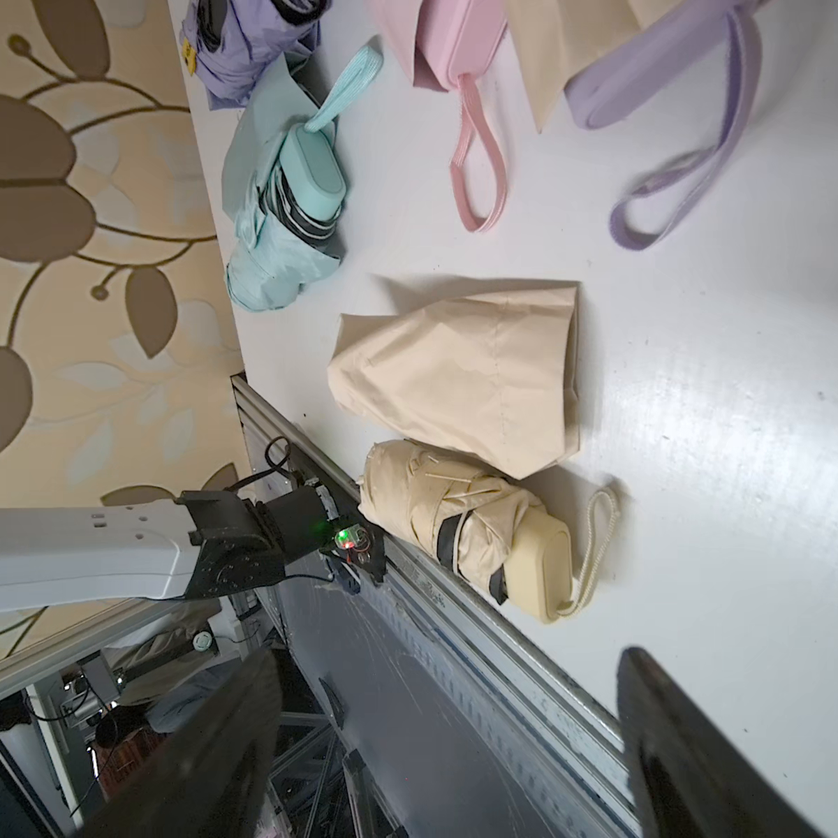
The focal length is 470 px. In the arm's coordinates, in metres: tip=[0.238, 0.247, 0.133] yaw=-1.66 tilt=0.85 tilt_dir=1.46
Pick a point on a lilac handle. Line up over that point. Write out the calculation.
Lilac handle: at (660, 81)
Going straight down, the gripper lands at: (709, 454)
Error right in the image ≈ -0.032 m
Error up in the image ≈ 0.109 m
Image right, in the arm's axes = (cos(yaw), sin(yaw)) = (cos(-1.66), sin(-1.66)) = (-0.089, -0.996)
Image up, in the arm's axes = (-sin(yaw), cos(yaw)) = (0.996, -0.089)
Move = error right × image right + error up × image up = -0.032 × (-0.089, -0.996) + 0.109 × (0.996, -0.089) = (0.111, 0.022) m
New position = tip + move = (0.238, 0.247) + (0.111, 0.022) = (0.349, 0.269) m
Distance to move = √(0.111² + 0.022²) = 0.113 m
Lined up already (within 0.02 m)? 0.113 ≥ 0.02, so no
